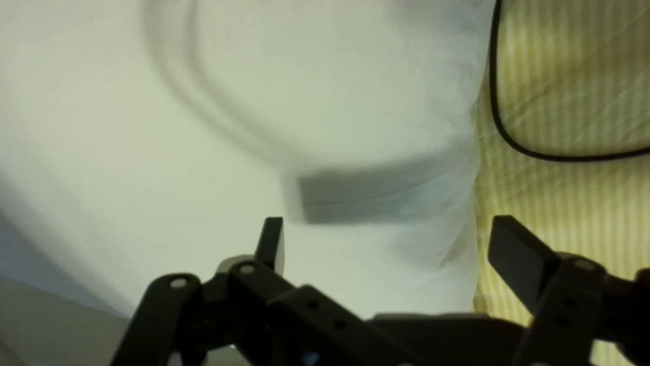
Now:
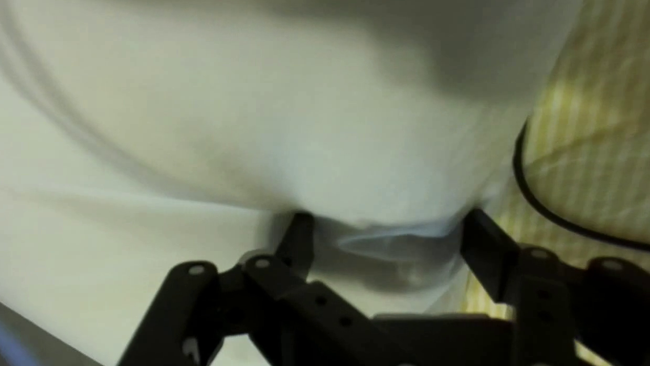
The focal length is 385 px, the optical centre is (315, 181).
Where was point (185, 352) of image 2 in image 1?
on the gripper
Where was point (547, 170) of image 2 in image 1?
[524, 120]
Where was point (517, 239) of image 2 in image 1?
[518, 177]
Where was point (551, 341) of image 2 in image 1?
on the gripper
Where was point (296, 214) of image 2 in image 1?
moved
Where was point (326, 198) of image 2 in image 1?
hidden
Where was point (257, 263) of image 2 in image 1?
on the gripper
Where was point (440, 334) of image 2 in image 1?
on the gripper
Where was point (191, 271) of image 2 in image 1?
on the gripper
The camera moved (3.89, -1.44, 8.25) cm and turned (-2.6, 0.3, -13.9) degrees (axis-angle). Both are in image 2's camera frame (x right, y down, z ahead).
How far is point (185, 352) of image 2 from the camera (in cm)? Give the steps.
In image 1: it moves with the camera, so can't triangulate
Estimated depth ≈ 8.6 cm
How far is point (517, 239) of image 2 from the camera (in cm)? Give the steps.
In image 1: (518, 177)
Lens distortion: small
Corrected for the turn = (518, 177) rotated by (2.6, -0.3, 13.9) degrees = (512, 208)
Parallax in y = 208 − 239 = -31 px
Pixels from centre = 208 − 181 = 27 px
Depth = (focal length × move down − pixels from centre × move ahead) / parallax = (385 × (-1.44) − 27 × 8.25) / (-31) = (-554.4 − 222.75) / (-31) = -777.15 / (-31) = 25.1 cm
